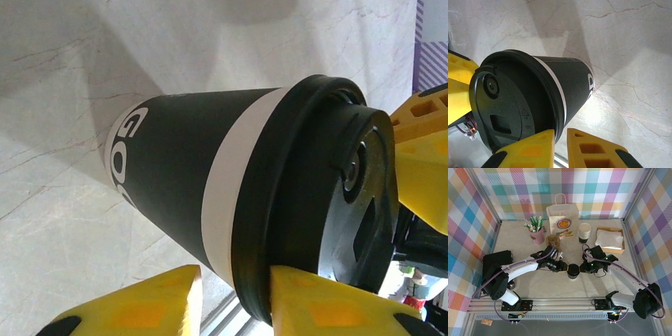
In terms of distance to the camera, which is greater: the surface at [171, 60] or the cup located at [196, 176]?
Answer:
The surface at [171, 60]
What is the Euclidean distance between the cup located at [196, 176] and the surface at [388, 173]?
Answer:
~0.070 metres
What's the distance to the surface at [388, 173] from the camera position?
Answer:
~0.116 metres
